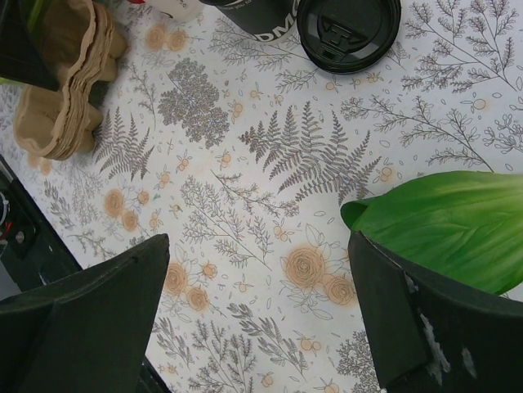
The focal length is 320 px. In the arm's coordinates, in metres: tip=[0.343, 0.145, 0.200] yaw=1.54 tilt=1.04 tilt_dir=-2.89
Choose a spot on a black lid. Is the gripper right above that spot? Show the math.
Black lid: at (346, 34)
Where the gripper would land: (340, 237)
Error right in the image ≈ 0.017 m
Error up in the image ≈ 0.188 m
Image right, in the arm's axes = (cos(yaw), sin(yaw)) = (cos(1.54), sin(1.54)) = (0.031, 1.000)
Image up, in the arm's axes = (-sin(yaw), cos(yaw)) = (-1.000, 0.031)
Move = error right · image right + error up · image up = 0.017 · (0.031, 1.000) + 0.188 · (-1.000, 0.031) = (-0.187, 0.023) m
Target = tip + move = (0.343, 0.145) + (-0.187, 0.023) = (0.156, 0.168) m
Length of the move = √((-0.187)² + 0.023²) = 0.188 m
Lined up (within 0.02 m)? 0.188 ≥ 0.02, so no
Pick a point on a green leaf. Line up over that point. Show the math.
Green leaf: at (454, 223)
Where the gripper would land: (340, 237)
Error right in the image ≈ 0.093 m
Error up in the image ≈ 0.011 m
Image right, in the arm's axes = (cos(yaw), sin(yaw)) = (cos(1.54), sin(1.54)) = (0.031, 1.000)
Image up, in the arm's axes = (-sin(yaw), cos(yaw)) = (-1.000, 0.031)
Move = error right · image right + error up · image up = 0.093 · (0.031, 1.000) + 0.011 · (-1.000, 0.031) = (-0.008, 0.093) m
Target = tip + move = (0.343, 0.145) + (-0.008, 0.093) = (0.335, 0.238) m
Length of the move = √((-0.008)² + 0.093²) = 0.093 m
Lined up before moving (within 0.02 m)? 0.093 ≥ 0.02, so no
